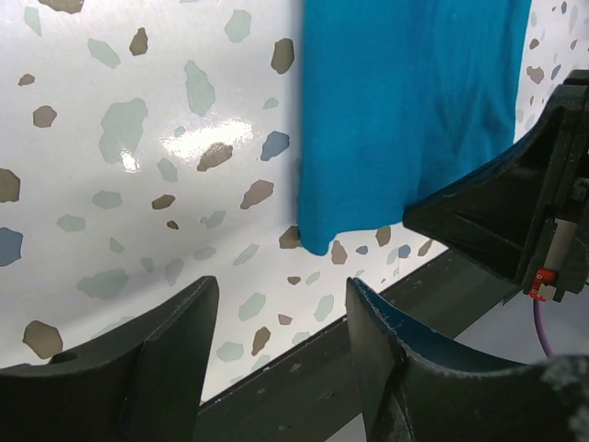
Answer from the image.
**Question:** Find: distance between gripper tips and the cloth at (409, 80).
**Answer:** Roughly 14.9 cm.

